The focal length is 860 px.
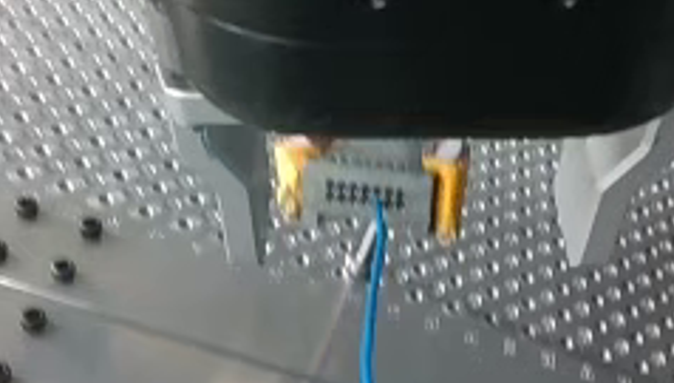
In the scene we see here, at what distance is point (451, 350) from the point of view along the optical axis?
1.335 feet

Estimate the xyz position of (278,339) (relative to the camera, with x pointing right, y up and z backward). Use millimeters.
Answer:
(-26, -65, -383)

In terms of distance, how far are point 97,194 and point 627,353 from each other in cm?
27.8

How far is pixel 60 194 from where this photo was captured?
41.5 cm

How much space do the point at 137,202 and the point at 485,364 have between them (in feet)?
0.609

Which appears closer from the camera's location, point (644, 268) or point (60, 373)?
point (60, 373)

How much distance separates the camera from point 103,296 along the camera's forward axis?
374 mm

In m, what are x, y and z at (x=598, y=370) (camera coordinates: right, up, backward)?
(0.129, -0.088, -0.424)

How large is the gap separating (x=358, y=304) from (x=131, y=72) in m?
0.205

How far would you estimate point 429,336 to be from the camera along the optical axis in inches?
16.16

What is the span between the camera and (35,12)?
531 millimetres

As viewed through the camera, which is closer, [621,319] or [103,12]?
[621,319]

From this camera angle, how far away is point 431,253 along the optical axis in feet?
1.503

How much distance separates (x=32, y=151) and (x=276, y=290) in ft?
0.468

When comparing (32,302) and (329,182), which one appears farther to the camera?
(32,302)

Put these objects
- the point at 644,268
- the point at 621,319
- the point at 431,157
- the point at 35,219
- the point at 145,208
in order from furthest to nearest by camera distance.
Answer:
the point at 644,268
the point at 621,319
the point at 145,208
the point at 35,219
the point at 431,157

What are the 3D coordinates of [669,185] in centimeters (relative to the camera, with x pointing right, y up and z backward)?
(22.6, 0.4, -58.3)

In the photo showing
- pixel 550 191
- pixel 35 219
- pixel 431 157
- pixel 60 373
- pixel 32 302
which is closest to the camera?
pixel 431 157

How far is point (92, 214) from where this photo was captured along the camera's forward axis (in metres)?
0.411

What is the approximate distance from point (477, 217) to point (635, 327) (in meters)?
0.104

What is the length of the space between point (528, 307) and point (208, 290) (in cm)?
16.8

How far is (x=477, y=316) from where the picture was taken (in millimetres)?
430

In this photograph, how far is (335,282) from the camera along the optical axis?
0.420 m
